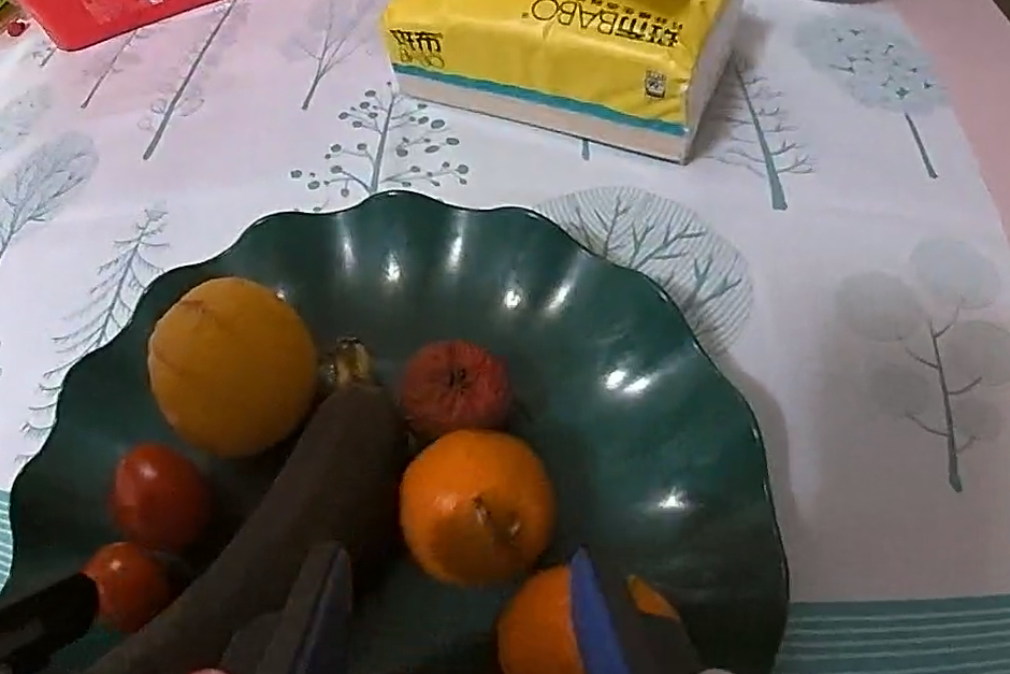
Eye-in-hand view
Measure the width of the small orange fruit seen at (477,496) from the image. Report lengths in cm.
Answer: For the small orange fruit seen at (477,496), the width is 3.7 centimetres.
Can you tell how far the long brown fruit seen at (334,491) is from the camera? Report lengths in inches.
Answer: Measured from the camera, the long brown fruit seen at (334,491) is 6.4 inches away.
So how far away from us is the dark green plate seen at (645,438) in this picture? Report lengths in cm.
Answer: The dark green plate seen at (645,438) lies at roughly 17.7 centimetres from the camera.
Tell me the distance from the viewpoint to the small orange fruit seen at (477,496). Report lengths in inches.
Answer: In camera coordinates, the small orange fruit seen at (477,496) has a depth of 5.8 inches.
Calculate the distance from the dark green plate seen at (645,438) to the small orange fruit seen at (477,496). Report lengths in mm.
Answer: The real-world distance between the dark green plate seen at (645,438) and the small orange fruit seen at (477,496) is approximately 57 millimetres.
